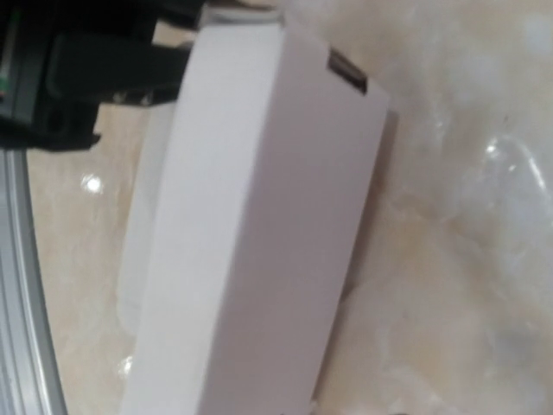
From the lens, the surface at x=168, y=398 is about 11.2 cm away.
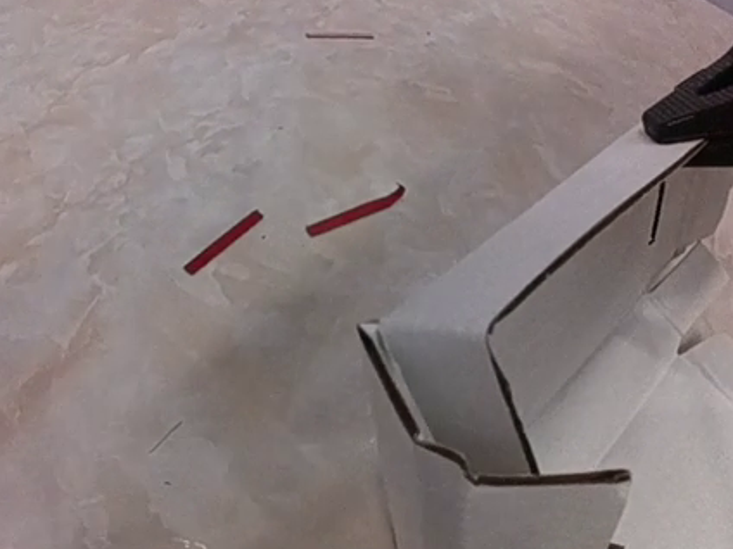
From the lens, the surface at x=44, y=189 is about 20.6 cm away.
